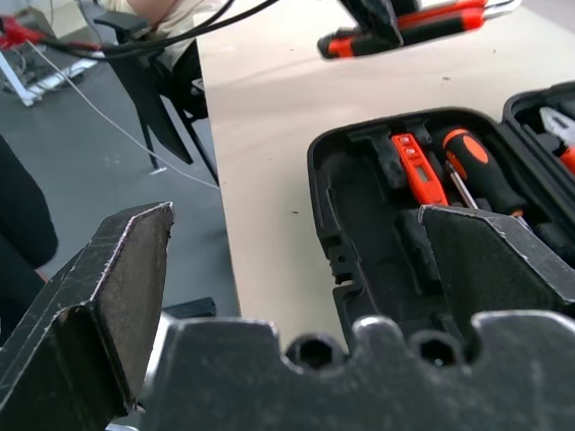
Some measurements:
How far is the point at [487, 287] from me, looking through this camera? -> Roughly 7.6 cm from the viewpoint.
I'd like the distance from the camera to the point at [551, 105]. -> About 30.5 cm.
Estimate the camera's range to the point at [485, 217]. -> Depth: 7.8 cm.
Give me the depth of the point at [311, 263]. -> About 26.2 cm from the camera.
Does the point at [417, 278] appear deeper in the image than the point at [85, 305]? -> Yes
How far into the scene is the point at [519, 170], counting from the camera? -> About 26.4 cm.
